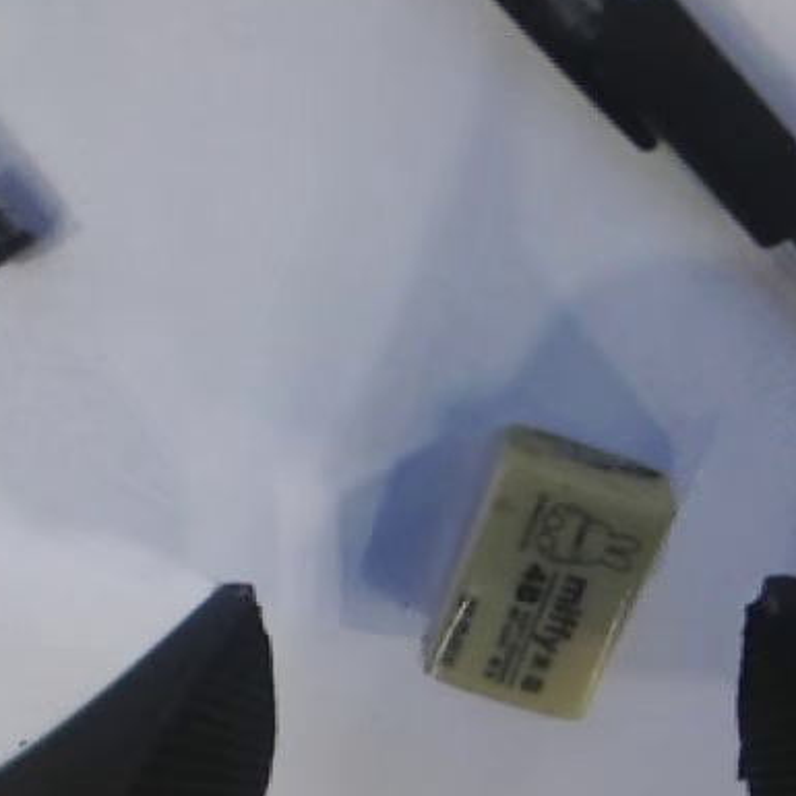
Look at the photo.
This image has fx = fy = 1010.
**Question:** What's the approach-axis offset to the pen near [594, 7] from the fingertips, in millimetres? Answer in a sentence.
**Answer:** Counting only the direction the gripper points, the pen near [594, 7] is ahead of the jaw tips by 10 millimetres.

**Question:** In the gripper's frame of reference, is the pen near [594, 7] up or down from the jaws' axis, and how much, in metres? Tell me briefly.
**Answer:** Move 0.066 metres up.

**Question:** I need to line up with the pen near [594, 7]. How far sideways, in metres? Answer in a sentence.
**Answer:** The left/right gap between the gripper fingers and the pen near [594, 7] measures 0.010 metres to the right.

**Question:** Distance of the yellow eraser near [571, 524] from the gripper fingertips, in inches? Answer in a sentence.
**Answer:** The separation between the fingertips and the yellow eraser near [571, 524] measures 0.5 inches.

